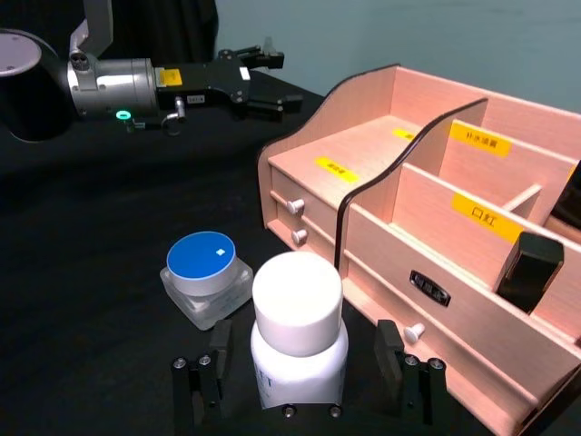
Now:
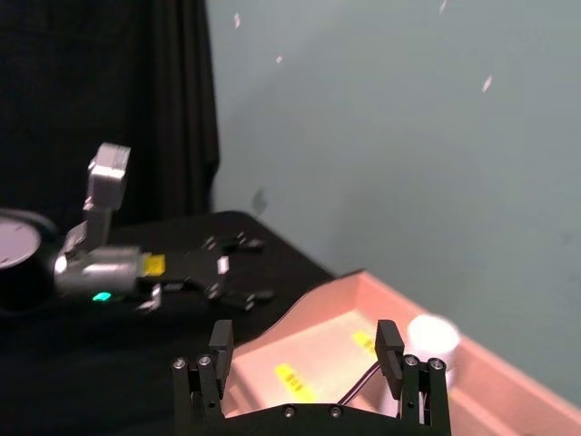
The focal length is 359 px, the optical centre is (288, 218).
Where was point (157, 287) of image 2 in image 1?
[178, 99]
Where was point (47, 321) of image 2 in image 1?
[77, 173]
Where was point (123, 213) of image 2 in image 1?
hidden
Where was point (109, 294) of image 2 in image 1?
[129, 114]
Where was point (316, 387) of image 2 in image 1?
[360, 170]
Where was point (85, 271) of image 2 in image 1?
[100, 81]
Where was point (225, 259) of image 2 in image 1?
[245, 69]
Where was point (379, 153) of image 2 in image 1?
out of view
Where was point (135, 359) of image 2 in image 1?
[171, 192]
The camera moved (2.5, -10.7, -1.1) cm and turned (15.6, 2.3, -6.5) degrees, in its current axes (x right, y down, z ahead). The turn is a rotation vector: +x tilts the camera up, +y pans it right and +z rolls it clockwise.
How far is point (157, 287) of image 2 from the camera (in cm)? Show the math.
In image 1: (178, 99)
Lens distortion: small
Corrected for the turn = (178, 99) rotated by (-15.6, -2.3, 6.5) degrees = (177, 188)
Shift in y = 188 - 287 = -99 px
Pixels from centre = 188 - 218 = -30 px
Depth = (focal length * move down - pixels from centre * move ahead) / shift = (359 * (-10.7) - (-30) * (-1.1)) / (-99) = (-3841.3 - 33) / (-99) = -3874.3 / (-99) = 39.1 cm
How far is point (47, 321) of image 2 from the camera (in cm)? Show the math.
In image 1: (77, 173)
Lens distortion: small
Corrected for the turn = (77, 173) rotated by (-15.6, -2.3, 6.5) degrees = (60, 246)
Shift in y = 246 - 321 = -75 px
Pixels from centre = 246 - 218 = 28 px
Depth = (focal length * move down - pixels from centre * move ahead) / shift = (359 * (-10.7) - 28 * (-1.1)) / (-75) = (-3841.3 - (-30.8)) / (-75) = -3810.5 / (-75) = 50.8 cm
